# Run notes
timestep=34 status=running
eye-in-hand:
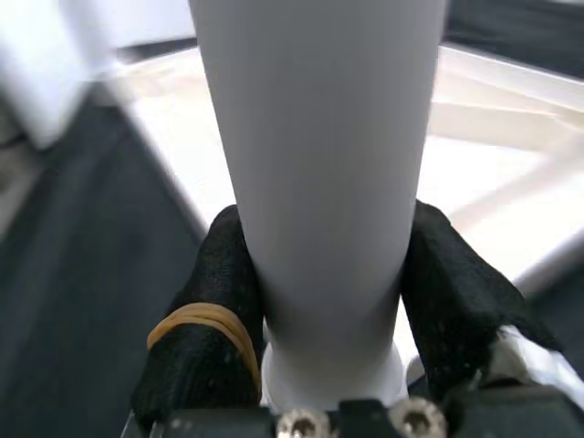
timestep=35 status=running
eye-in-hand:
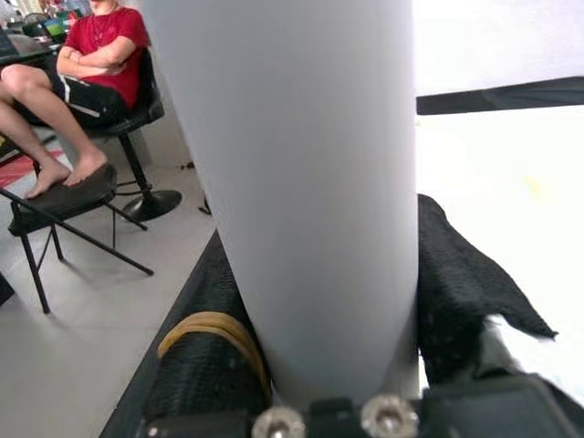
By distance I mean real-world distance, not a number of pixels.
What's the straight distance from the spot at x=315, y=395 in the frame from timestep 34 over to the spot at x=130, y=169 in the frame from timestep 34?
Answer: 33.7 cm
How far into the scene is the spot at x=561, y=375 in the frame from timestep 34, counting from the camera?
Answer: 6.2 cm
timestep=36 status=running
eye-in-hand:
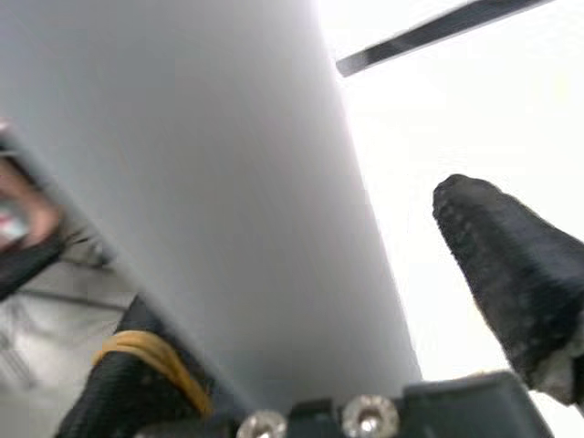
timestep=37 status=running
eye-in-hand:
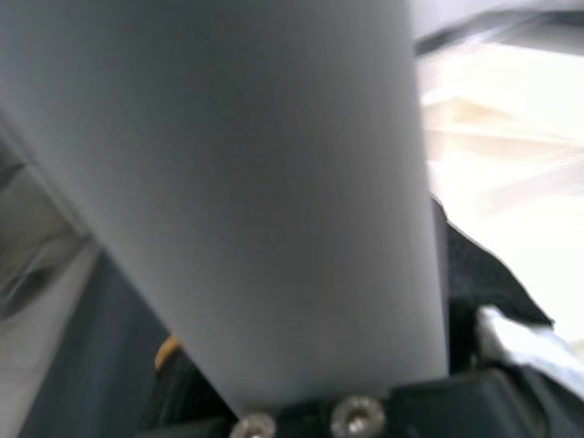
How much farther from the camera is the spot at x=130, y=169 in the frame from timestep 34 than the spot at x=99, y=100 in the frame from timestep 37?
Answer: 32.3 cm
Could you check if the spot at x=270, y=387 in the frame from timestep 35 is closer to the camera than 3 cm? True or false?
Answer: False
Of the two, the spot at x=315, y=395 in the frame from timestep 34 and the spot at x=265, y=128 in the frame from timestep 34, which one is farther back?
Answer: The spot at x=315, y=395 in the frame from timestep 34
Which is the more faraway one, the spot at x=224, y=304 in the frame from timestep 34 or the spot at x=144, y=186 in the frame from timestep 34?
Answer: The spot at x=144, y=186 in the frame from timestep 34
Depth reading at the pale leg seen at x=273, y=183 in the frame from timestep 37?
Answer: 5.2 cm
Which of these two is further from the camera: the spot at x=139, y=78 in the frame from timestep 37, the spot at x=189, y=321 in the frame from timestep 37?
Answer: The spot at x=189, y=321 in the frame from timestep 37
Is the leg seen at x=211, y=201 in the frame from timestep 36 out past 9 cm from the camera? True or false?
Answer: False
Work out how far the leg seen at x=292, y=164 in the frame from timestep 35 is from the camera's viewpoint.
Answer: 5.9 cm
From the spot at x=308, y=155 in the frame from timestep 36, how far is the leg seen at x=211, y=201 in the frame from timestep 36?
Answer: 2.0 cm
